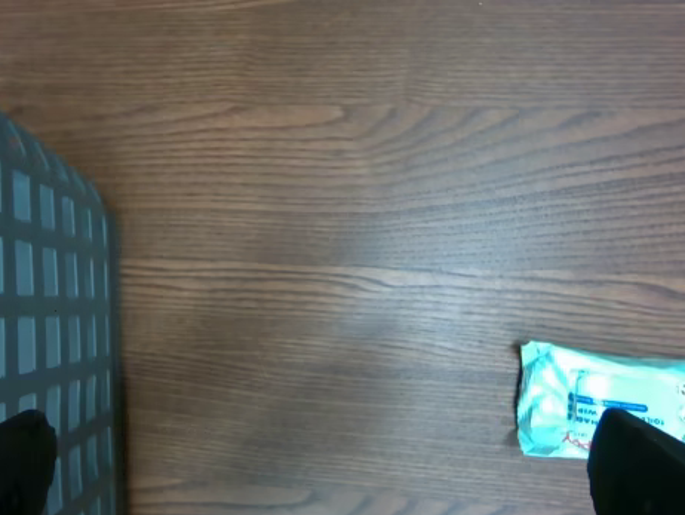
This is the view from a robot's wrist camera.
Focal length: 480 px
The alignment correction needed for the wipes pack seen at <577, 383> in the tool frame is 7 inches right and 5 inches down.
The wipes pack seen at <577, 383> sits 11 inches from the gripper's fingertips.
